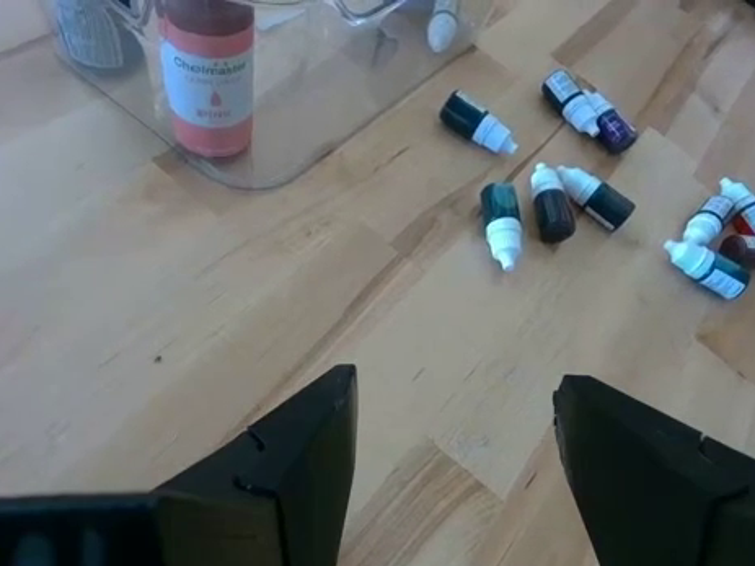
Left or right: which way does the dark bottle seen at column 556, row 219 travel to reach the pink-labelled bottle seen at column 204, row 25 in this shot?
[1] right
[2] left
[2] left
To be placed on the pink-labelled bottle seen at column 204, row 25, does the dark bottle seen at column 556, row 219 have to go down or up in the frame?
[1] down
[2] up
[2] up
